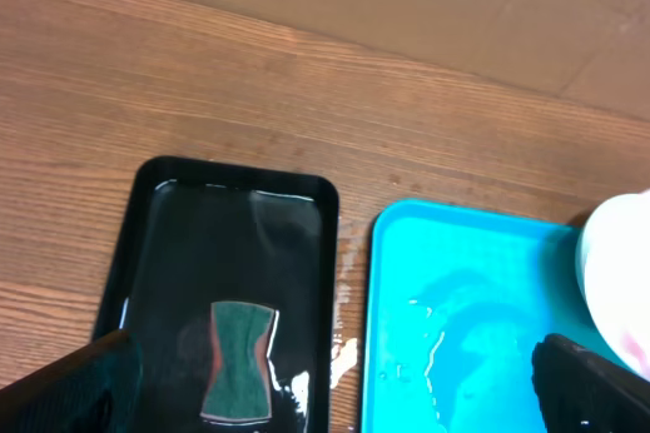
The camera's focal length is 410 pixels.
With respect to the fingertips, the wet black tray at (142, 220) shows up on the left side of the frame.
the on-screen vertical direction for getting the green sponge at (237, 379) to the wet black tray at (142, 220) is up
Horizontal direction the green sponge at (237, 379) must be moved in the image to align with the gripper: right.
